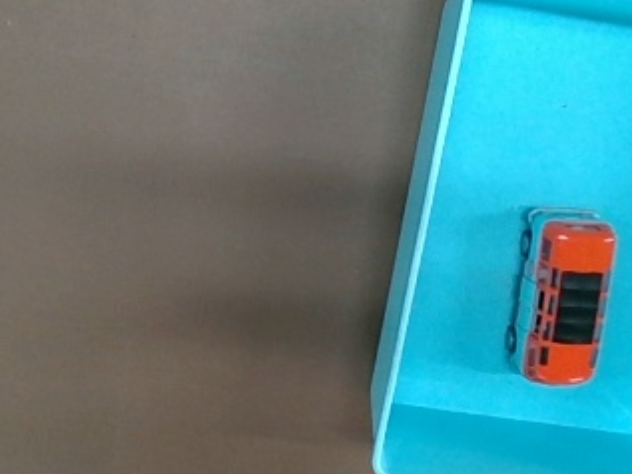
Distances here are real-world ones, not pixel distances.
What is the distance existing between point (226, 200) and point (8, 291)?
17.4 centimetres

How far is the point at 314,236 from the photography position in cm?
55.7

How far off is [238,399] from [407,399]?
5.07 inches

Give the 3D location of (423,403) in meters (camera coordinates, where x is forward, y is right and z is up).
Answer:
(0.589, 0.082, -0.127)

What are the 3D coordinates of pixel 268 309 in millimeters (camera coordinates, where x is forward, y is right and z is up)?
(568, -36, -54)

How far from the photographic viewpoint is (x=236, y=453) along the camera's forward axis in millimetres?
592

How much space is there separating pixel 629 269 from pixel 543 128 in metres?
0.125

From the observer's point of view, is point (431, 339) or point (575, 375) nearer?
point (575, 375)

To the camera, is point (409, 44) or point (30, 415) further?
point (30, 415)

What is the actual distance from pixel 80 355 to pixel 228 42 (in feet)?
0.831

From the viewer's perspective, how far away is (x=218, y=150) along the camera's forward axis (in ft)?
1.770

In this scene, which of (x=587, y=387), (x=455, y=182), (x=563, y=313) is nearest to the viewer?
(x=563, y=313)

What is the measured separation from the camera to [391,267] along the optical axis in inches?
22.28

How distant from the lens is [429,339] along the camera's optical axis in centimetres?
57.8

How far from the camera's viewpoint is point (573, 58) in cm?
53.7

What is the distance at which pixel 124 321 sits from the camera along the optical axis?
0.564m

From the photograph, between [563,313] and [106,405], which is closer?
[563,313]

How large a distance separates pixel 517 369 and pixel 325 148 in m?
0.222

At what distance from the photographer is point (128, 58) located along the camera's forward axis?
52.2cm

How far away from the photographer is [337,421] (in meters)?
0.591

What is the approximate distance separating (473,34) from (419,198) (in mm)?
130

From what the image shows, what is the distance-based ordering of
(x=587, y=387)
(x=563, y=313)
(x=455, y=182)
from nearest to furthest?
(x=563, y=313) < (x=455, y=182) < (x=587, y=387)

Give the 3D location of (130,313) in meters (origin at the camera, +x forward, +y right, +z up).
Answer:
(0.563, -0.137, -0.057)
